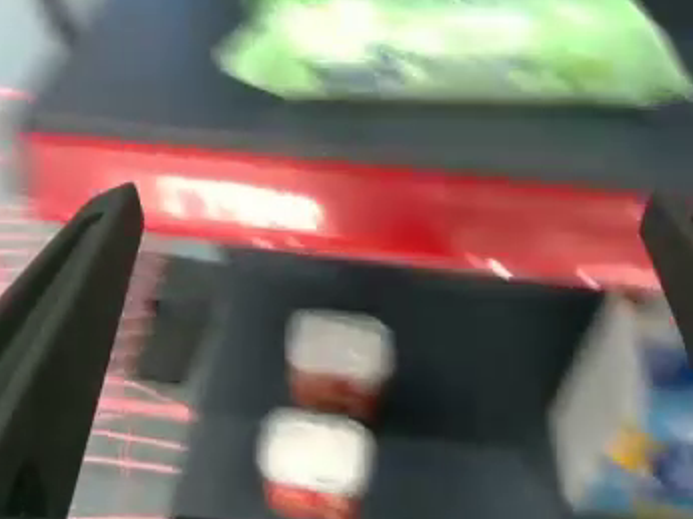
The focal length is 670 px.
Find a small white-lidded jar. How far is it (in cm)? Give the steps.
Location: (315, 445)
Opposite edges: (260, 459), (368, 478)
Size in pixels = sqrt((368 - 260)^2 + (478 - 459)^2) = 110 px
Actual size ≈ 8.9 cm
Distance from the camera = focal length * actual size / size in pixels = 670 * 8.9 / 110 = 54.2 cm
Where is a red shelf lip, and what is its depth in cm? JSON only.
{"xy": [515, 229], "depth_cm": 27.5}
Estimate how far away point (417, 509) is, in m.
0.598
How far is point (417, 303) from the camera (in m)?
0.761
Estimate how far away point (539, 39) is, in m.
0.278
